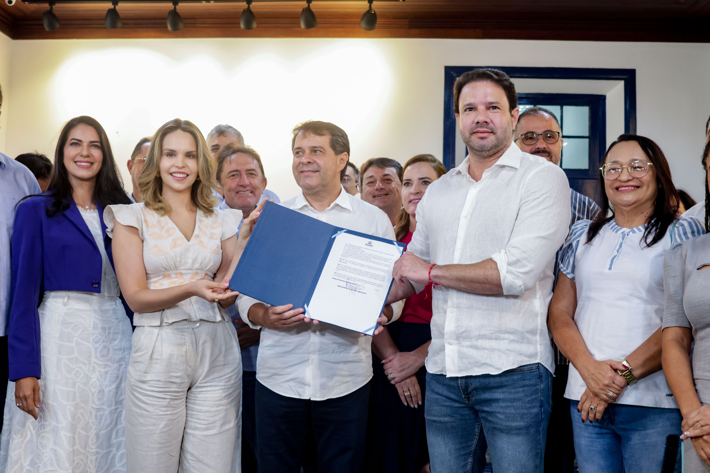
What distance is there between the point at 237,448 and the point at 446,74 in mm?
4178

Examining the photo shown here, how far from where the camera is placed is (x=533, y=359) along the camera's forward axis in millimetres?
1688

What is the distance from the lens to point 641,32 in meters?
5.18

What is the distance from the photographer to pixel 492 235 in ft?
5.83

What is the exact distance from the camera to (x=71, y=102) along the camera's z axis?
5.52m

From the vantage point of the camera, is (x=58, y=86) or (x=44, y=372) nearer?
(x=44, y=372)

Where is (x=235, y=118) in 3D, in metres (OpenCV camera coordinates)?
(-1.21, -1.20, 5.33)

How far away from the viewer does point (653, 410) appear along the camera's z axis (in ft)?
5.49

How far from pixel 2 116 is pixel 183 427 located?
5134mm

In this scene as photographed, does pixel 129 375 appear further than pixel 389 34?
No

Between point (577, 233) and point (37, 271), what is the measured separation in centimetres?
208

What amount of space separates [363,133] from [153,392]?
3.82 meters

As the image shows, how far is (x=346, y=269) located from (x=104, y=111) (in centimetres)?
457

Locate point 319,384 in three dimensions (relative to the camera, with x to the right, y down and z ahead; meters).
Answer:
(-0.14, 0.58, 2.05)

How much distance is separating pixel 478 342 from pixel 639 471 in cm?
61

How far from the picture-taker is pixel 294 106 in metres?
5.30

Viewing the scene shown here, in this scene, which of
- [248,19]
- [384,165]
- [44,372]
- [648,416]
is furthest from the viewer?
[248,19]

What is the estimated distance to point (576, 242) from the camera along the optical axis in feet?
6.48

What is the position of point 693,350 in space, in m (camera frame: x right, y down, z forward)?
(1.03, 0.35, 1.61)

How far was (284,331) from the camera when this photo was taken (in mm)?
2119

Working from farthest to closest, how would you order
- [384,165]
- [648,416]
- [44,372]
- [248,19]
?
[248,19]
[384,165]
[44,372]
[648,416]

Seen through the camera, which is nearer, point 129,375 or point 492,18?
point 129,375

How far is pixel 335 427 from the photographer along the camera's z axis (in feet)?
6.77
